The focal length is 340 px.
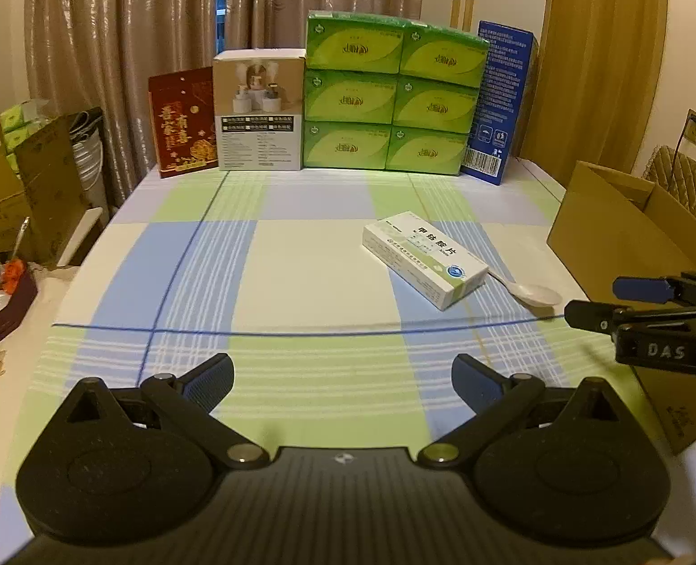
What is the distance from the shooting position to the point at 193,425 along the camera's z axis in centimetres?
6.8

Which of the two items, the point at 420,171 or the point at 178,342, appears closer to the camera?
the point at 178,342

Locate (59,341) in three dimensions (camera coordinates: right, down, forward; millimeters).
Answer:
(-273, 58, 226)

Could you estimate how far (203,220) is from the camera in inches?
14.98

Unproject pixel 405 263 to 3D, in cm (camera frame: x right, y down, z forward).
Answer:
(5.5, -1.8, 31.8)

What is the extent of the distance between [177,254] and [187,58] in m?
1.20

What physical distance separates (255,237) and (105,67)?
4.343ft

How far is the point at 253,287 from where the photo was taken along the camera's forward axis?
306 mm

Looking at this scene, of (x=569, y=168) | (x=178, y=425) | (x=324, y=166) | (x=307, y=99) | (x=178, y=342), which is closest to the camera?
(x=178, y=425)

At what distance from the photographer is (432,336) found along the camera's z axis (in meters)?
0.28

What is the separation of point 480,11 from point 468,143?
55.8 centimetres

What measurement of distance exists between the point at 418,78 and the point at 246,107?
0.25 m

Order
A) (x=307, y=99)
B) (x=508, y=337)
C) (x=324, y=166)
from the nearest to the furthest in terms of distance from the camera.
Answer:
1. (x=508, y=337)
2. (x=307, y=99)
3. (x=324, y=166)

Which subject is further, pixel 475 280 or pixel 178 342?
pixel 475 280

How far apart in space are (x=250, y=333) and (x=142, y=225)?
23.4 cm

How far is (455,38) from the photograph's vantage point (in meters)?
0.37

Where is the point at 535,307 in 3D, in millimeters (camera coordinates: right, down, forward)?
(198, 28, 315)

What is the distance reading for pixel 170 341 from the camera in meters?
0.25

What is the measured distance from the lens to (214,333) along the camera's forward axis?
263mm

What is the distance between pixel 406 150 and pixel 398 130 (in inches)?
1.47

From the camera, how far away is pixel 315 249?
0.35 meters

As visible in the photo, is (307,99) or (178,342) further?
(307,99)

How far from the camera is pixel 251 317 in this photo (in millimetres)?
280
